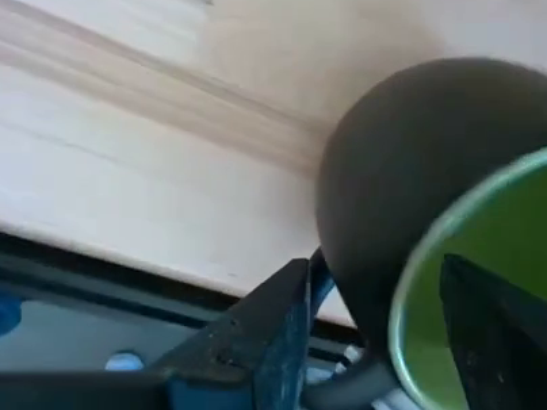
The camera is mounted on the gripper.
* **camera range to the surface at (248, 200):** 0.200 m.
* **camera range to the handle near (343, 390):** 0.126 m.
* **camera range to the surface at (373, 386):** 0.122 m.
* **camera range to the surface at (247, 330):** 0.069 m.
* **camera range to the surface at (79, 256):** 0.212 m.
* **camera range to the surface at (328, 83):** 0.178 m.
